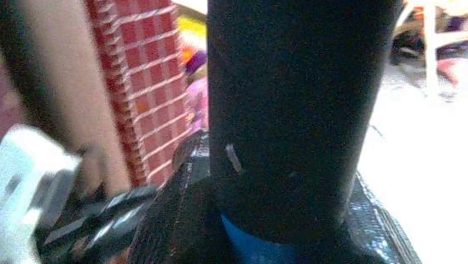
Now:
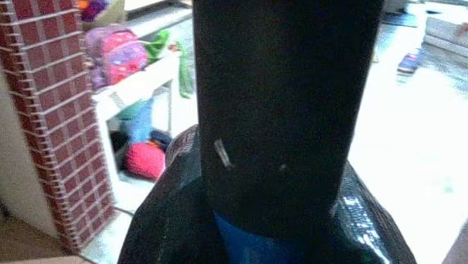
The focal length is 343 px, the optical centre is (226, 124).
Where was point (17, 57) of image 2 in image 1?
[128, 125]
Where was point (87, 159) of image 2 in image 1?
hidden
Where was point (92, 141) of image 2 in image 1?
hidden
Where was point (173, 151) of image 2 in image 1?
on the gripper
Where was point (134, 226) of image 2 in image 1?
on the gripper
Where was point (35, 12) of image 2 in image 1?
[146, 81]
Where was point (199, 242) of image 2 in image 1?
on the gripper
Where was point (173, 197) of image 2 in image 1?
on the gripper
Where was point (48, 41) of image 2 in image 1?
[155, 106]
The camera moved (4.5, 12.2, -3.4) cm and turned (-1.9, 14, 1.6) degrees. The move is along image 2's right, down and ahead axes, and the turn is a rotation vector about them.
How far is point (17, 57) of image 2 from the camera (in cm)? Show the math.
Match in image 1: (128, 125)
Lens distortion: small
With the camera's turn undone = (128, 125) rotated by (1.9, -14, -1.6) degrees = (28, 117)
Parallax in y = 117 - 57 = 60 px
Pixels from centre = 117 - 124 = -7 px
Depth = (focal length * move down - pixels from centre * move ahead) / parallax = (343 * 12.2 - (-7) * (-3.4)) / 60 = (4184.6 - 23.8) / 60 = 4160.8 / 60 = 69.3 cm
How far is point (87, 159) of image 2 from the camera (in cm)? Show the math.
Match in image 1: hidden, so can't triangulate
Estimated depth ~ 93.9 cm
